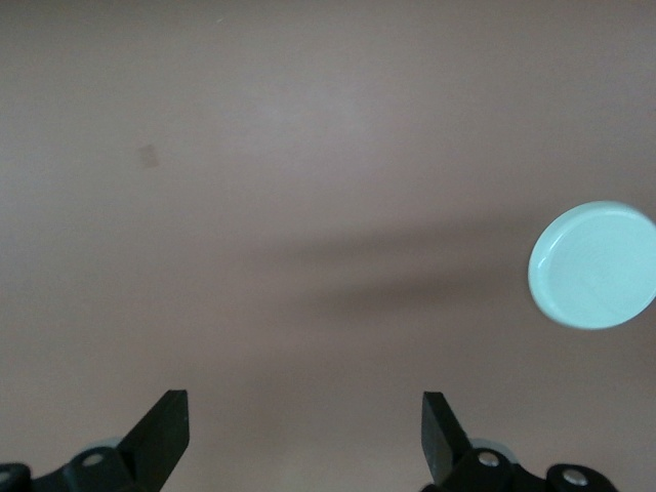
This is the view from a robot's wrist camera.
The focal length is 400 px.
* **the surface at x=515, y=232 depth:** 53.8cm
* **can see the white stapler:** Nope
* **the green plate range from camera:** 52.4cm
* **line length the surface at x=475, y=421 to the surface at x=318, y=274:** 33.2cm
